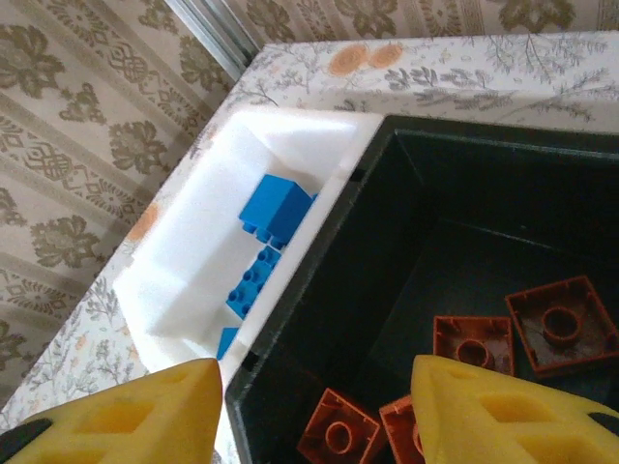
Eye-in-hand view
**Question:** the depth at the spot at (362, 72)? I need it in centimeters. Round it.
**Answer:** 33 cm.

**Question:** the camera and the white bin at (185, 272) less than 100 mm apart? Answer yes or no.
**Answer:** No.

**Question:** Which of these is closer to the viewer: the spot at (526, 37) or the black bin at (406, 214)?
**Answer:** The black bin at (406, 214).

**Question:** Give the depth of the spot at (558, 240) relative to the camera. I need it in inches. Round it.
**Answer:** 7 in.

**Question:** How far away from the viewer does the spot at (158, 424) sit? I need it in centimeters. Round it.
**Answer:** 6 cm.

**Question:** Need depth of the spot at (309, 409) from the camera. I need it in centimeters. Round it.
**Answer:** 18 cm.

